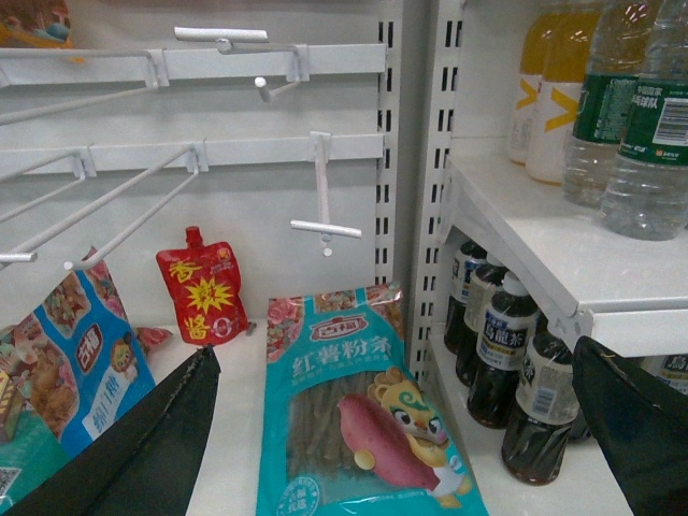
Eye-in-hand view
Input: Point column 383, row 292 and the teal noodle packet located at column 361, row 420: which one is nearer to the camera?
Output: the teal noodle packet located at column 361, row 420
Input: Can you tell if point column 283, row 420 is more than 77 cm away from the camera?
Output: nope
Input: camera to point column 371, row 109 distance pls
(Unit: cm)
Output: about 53.4 cm
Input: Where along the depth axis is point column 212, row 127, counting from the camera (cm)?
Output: about 51.7 cm
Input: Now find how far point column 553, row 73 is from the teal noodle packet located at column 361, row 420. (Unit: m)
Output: about 0.393 m
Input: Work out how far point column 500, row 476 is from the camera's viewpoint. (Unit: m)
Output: about 0.482 m
